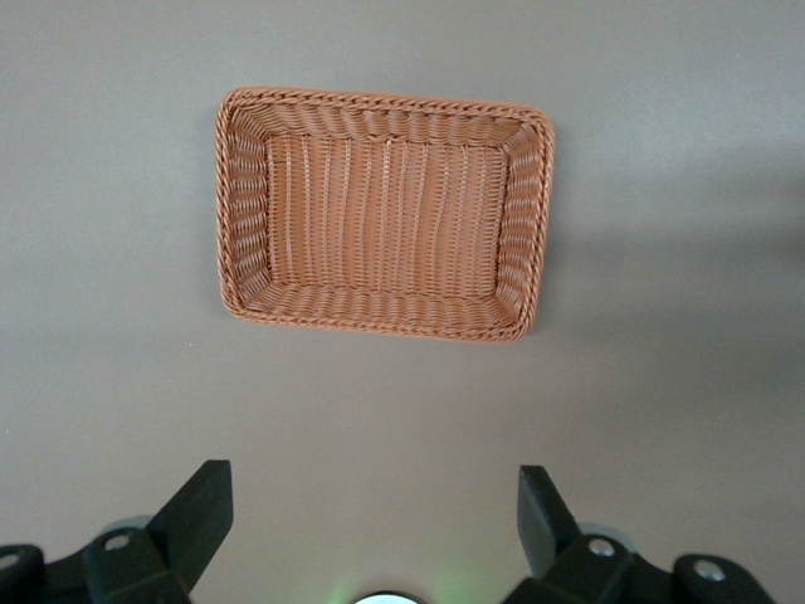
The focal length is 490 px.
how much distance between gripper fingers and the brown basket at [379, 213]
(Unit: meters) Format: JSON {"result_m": 0.437}
